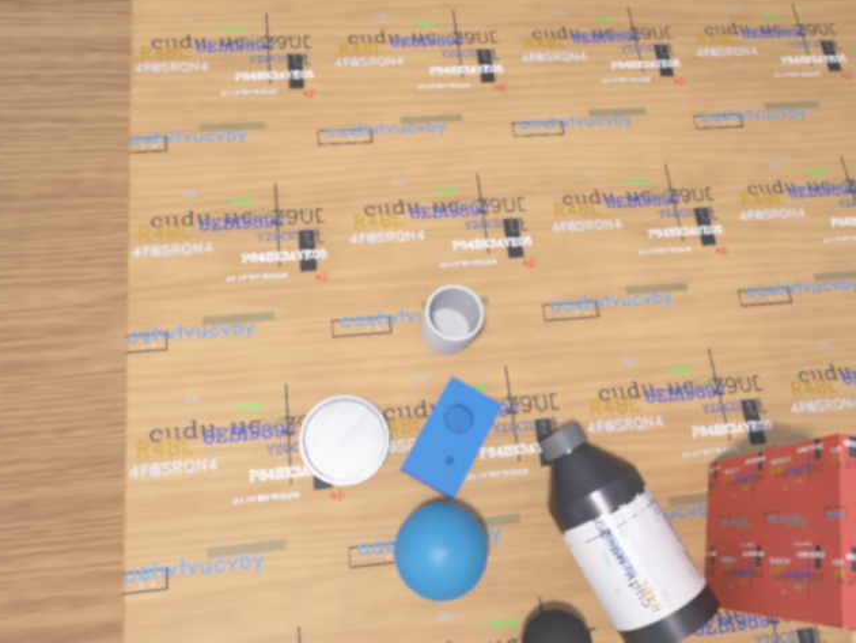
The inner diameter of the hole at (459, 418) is 20 millimeters.
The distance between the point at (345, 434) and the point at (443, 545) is 106 millimeters.
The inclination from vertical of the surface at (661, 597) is 76 deg.
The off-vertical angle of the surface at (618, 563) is 55 deg.
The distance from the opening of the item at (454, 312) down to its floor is 39 millimeters.
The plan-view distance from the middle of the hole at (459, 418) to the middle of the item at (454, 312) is 64 millimeters.
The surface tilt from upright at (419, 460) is 90 deg.
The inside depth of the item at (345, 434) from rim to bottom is 8 millimeters.
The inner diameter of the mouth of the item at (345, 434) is 54 millimeters.
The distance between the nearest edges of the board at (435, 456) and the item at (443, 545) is 7 millimeters.
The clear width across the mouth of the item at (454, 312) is 34 millimeters.
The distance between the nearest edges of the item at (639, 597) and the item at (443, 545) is 44 millimeters.
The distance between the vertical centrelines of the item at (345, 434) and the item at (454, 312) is 103 millimeters.
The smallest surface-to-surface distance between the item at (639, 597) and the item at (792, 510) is 9 millimeters.
